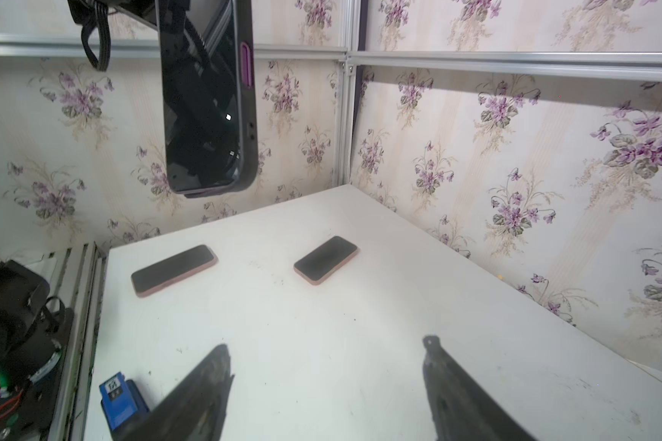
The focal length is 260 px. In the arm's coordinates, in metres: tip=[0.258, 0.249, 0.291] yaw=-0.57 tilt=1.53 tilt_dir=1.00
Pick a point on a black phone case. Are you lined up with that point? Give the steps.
Black phone case: at (248, 103)
Going straight down, the gripper lands: below the picture
Offset right in the picture ≈ -0.035 m
Offset up in the picture ≈ 0.066 m
Picture right, in the arm's axes = (cos(yaw), sin(yaw)) = (cos(-0.57), sin(-0.57)) = (0.842, -0.540)
Picture up, in the arm's axes = (-sin(yaw), cos(yaw)) = (0.540, 0.842)
Move = offset right × picture right + offset up × picture up = -0.035 × (0.842, -0.540) + 0.066 × (0.540, 0.842) = (0.006, 0.074) m
Goal = tip + move = (0.258, 0.249) + (0.006, 0.074) = (0.264, 0.323) m
Distance to move = √(0.006² + 0.074²) = 0.074 m
Lined up (within 0.02 m)? 0.074 ≥ 0.02, so no
